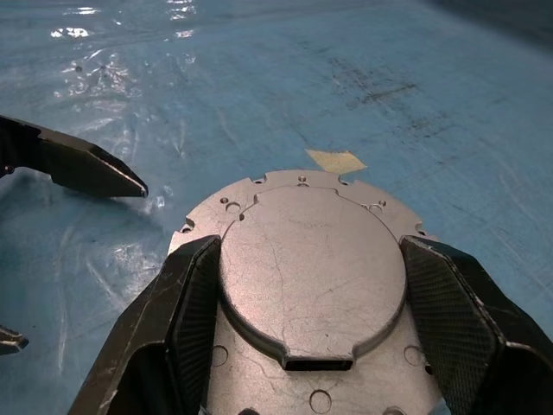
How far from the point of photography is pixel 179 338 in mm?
65

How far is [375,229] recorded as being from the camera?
0.107 meters

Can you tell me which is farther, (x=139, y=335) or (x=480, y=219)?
(x=480, y=219)

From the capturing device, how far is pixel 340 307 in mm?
88

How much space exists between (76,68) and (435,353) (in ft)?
1.001

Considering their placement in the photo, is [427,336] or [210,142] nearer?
[427,336]

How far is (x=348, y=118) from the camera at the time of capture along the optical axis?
23.1 centimetres

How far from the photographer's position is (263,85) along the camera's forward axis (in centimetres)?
25.8

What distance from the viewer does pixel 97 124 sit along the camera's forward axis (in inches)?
8.53

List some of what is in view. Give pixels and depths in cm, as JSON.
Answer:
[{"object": "lid", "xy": [312, 285], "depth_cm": 9.2}]

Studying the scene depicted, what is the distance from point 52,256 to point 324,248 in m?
0.125

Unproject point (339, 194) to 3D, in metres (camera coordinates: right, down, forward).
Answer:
(0.024, -0.006, 0.124)

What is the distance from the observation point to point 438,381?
0.079 metres

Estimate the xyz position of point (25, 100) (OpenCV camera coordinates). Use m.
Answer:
(-0.171, -0.076, 0.233)

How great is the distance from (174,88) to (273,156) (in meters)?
0.103

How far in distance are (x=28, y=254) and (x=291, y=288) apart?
0.130m

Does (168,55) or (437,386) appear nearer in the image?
(437,386)

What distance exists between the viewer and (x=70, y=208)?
170 mm
